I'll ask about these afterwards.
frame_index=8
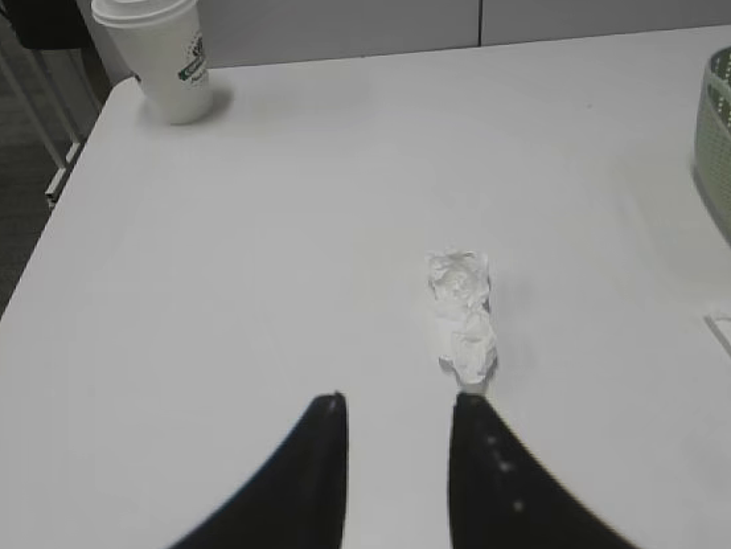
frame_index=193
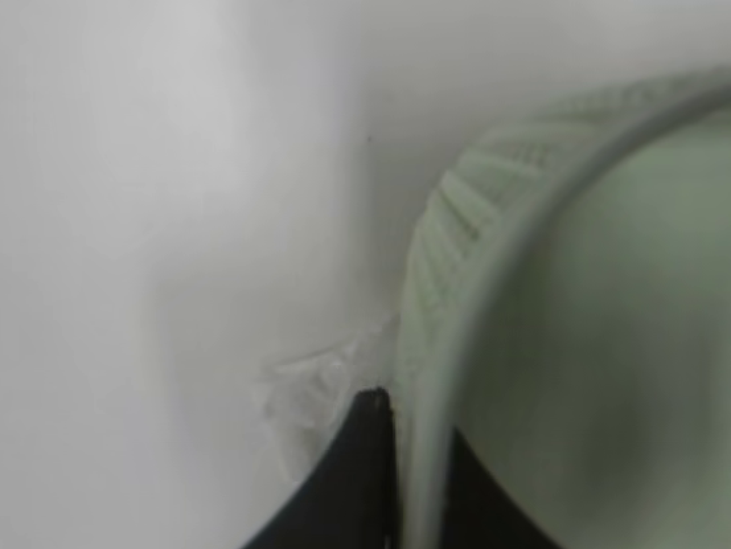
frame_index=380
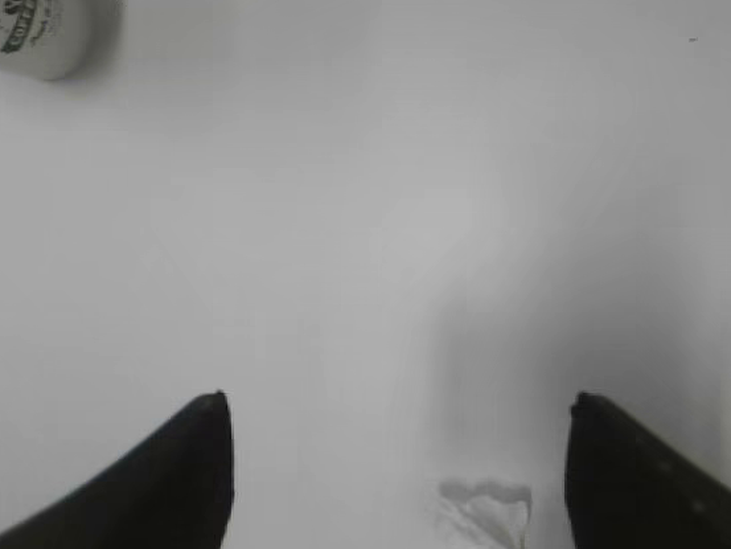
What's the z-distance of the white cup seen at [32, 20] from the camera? 34.4 cm
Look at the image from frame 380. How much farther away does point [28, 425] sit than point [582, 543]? 27.7 cm
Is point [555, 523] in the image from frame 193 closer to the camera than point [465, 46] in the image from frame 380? Yes
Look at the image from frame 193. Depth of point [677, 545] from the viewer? 18.2 cm
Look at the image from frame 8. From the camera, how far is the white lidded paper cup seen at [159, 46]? 58.0 cm
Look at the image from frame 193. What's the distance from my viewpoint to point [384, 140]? 16.8 cm
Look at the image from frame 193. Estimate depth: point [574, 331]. 16.4 cm
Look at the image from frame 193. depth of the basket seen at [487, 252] 16.3 cm
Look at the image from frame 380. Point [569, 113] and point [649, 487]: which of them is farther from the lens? Point [569, 113]
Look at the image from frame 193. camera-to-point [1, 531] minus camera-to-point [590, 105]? 3.5 cm
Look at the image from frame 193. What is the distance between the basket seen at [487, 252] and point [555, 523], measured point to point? 7.6 cm
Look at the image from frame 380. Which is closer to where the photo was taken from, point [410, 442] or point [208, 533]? Point [208, 533]
